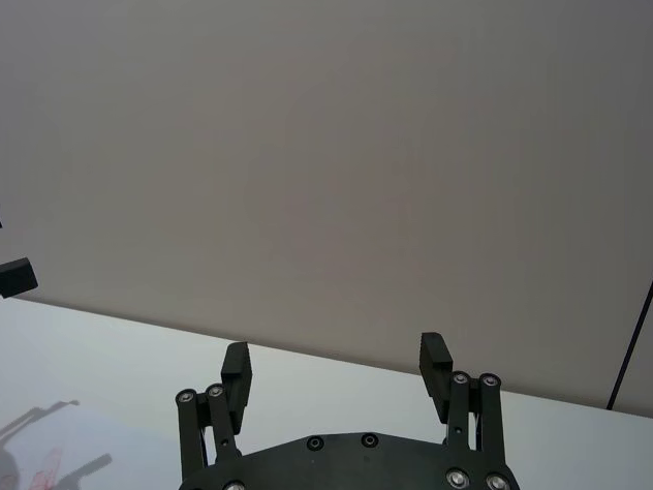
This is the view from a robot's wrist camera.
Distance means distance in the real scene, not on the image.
1. Measure the spot at (292, 39) to the spot at (125, 376), straight line.
368mm.
2. Measure the spot at (54, 380) to the spot at (422, 77), straight line.
457mm.
3. Measure the spot at (211, 396) to the spot at (437, 359), straight line.
83mm.
4. Which lies at a shorter distance from the camera: the spot at (211, 396) or the spot at (422, 77)?
The spot at (211, 396).
5. What depth would a depth sensor at the camera report for the spot at (125, 376)?
422mm.
6. Which one's nearer, the spot at (437, 359) or the spot at (570, 349)?
The spot at (437, 359).
7. distance camera the spot at (292, 39)
334mm.
